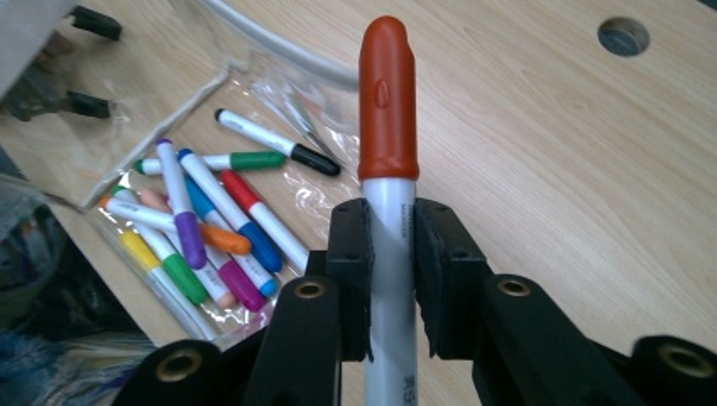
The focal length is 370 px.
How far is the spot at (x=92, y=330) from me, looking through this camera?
Its depth is about 31.1 centimetres.
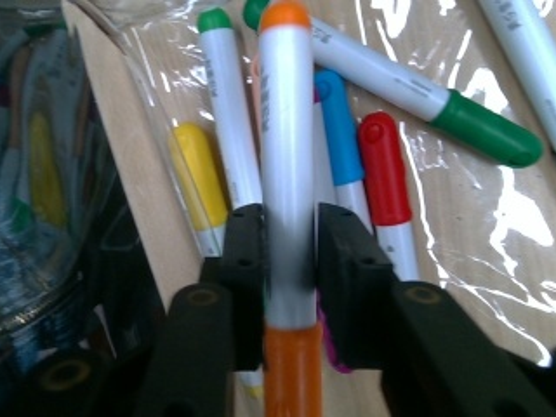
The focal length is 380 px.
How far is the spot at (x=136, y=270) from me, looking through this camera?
Its depth is about 19.5 centimetres.
